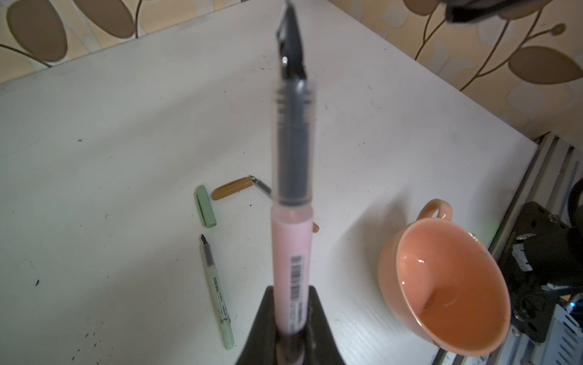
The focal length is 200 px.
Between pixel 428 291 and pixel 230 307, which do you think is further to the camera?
pixel 428 291

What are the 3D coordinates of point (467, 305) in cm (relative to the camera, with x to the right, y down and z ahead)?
(19.6, 12.8, 22.5)

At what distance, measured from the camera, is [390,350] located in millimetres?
237

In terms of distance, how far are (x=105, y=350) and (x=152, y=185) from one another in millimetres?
178

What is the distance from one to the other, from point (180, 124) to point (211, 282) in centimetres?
24.1

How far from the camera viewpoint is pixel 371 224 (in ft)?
0.986

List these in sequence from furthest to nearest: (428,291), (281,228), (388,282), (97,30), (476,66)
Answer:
(476,66) > (97,30) > (428,291) > (388,282) > (281,228)

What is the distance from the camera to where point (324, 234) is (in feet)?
0.942

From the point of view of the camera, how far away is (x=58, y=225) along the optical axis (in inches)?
10.06

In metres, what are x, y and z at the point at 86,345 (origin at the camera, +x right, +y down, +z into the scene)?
(-0.213, 0.159, 0.210)

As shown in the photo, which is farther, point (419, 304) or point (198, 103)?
point (198, 103)

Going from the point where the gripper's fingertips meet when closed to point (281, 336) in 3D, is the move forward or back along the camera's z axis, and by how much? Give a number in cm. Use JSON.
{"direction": "back", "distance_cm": 2.4}

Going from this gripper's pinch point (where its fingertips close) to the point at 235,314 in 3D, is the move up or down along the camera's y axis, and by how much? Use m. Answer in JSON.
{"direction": "down", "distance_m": 0.093}

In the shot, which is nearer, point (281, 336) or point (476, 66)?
point (281, 336)

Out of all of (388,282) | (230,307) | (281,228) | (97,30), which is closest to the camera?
(281,228)

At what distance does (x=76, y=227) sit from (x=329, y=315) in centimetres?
33.3

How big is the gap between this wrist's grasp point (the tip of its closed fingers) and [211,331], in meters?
0.191

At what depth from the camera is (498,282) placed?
0.209 metres

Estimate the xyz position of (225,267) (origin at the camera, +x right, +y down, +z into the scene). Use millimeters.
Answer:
(-83, 101, 256)

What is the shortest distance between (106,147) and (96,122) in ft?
0.176

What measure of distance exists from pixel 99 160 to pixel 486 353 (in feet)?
1.643

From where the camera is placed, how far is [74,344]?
21.0 centimetres

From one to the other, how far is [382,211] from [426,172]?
4.64 inches

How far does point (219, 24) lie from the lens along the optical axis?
0.473 m

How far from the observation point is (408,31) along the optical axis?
52.9 centimetres

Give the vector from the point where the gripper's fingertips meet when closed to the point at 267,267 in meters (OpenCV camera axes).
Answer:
(-0.029, 0.052, 0.167)

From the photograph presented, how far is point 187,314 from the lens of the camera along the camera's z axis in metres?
0.231
